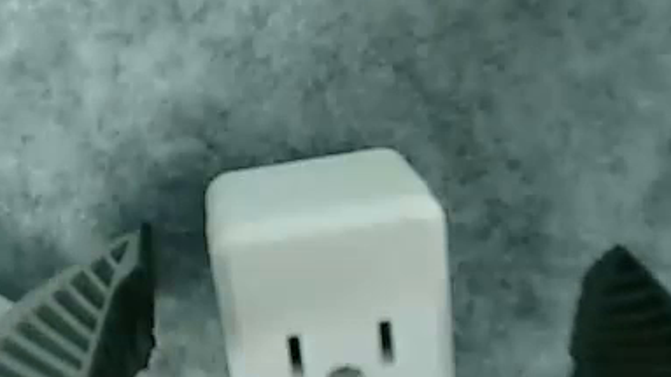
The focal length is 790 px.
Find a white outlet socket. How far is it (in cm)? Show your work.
Location: (331, 337)
Endpoints: (228, 363), (451, 328)
Size in the image = sqrt((451 - 228)^2 + (363 - 328)^2) = 226 px
Physical size: about 3.3 cm
Distance = focal length * physical size / size in the image = 790 * 3.3 / 226 = 11.5 cm
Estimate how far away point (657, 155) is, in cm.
13.2
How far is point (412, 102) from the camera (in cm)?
12.6
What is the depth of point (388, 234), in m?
0.109
